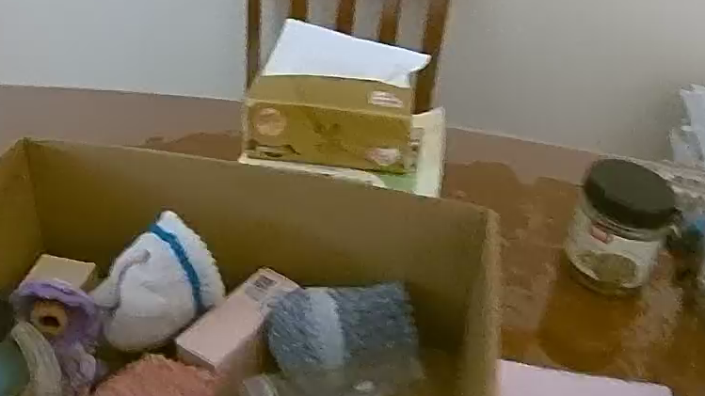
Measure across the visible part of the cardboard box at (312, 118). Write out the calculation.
Real span ≈ 13.2 cm
Endpoints: (243, 111), (412, 129)
Apparent span = √((412 − 243)² + (129 − 111)²) = 170 px
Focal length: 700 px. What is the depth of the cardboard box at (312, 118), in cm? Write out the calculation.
Depth = focal length × real span / apparent span = 700 × 13.2 / 170 = 54.4 cm
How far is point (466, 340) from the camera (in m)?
0.376
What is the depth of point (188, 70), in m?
1.406
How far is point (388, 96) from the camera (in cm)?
53.1
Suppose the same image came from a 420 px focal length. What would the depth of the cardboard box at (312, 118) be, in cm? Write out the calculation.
Depth = focal length × real span / apparent span = 420 × 13.2 / 170 = 32.6 cm
